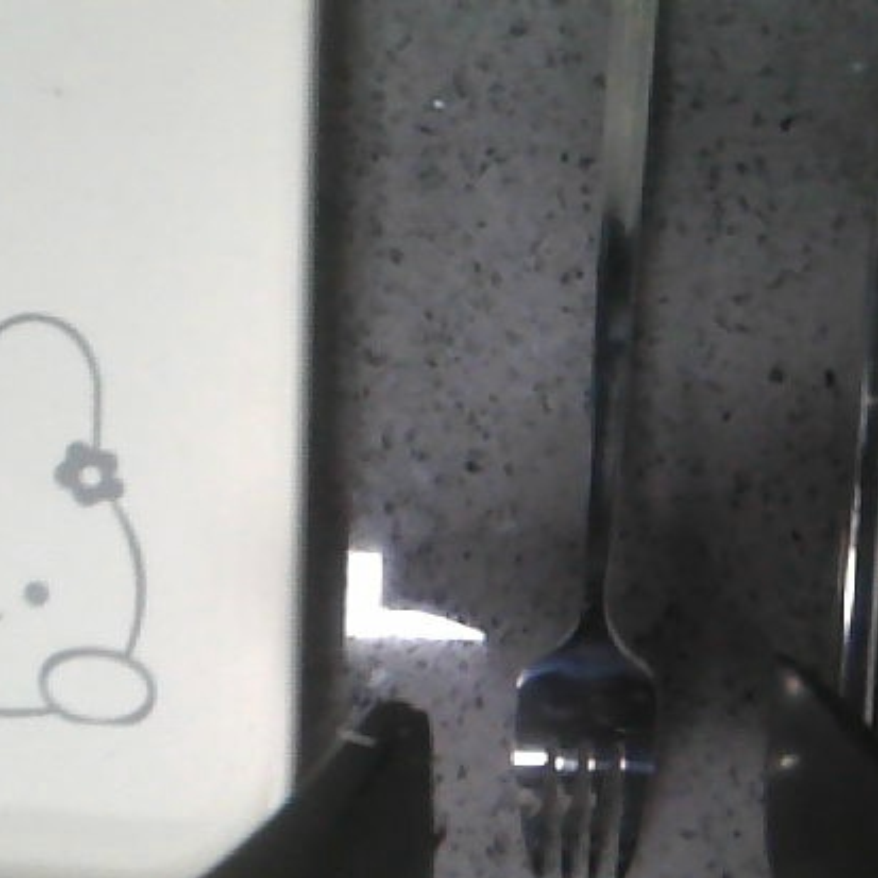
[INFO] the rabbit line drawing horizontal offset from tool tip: left 103mm
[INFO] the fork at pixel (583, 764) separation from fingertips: 66mm
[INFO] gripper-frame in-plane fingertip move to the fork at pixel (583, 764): left 4mm and down 37mm
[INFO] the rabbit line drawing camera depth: 188mm
